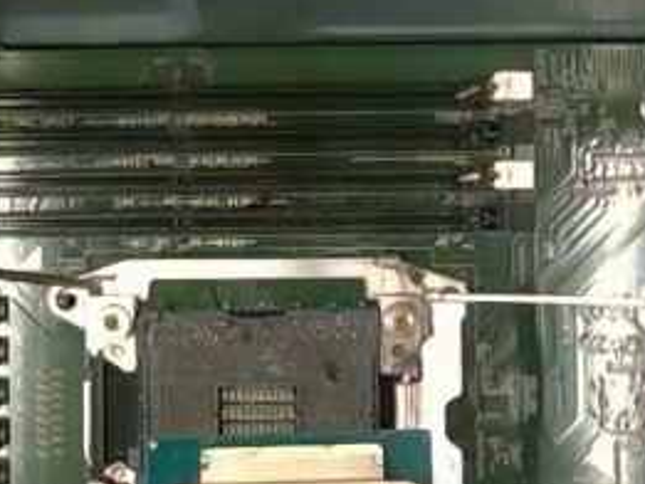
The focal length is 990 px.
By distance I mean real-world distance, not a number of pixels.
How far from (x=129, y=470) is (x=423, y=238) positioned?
0.301 ft

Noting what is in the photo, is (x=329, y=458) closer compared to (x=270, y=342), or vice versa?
(x=329, y=458)

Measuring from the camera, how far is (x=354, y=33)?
9.41 inches

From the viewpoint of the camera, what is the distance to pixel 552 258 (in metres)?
0.248

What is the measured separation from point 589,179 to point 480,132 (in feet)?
0.110

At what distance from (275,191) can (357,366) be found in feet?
0.154

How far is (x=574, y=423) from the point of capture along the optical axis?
248 mm

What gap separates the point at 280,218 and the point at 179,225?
0.082ft

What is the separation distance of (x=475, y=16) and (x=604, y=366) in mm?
91

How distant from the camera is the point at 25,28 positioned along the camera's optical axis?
0.760ft

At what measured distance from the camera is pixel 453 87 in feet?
0.796

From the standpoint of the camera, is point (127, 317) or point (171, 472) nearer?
point (171, 472)

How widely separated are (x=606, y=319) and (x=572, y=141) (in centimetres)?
4.5

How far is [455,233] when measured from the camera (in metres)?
0.245

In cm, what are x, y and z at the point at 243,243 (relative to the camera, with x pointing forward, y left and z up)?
(24.1, 2.0, 0.0)

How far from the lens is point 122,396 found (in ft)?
0.779

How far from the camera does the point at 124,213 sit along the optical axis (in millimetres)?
239

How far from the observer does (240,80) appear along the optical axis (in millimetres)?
241

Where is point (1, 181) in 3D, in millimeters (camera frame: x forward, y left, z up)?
(236, 79, 15)

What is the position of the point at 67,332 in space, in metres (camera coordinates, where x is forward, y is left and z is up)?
(0.238, 0.063, -0.022)

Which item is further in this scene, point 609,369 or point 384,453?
point 609,369
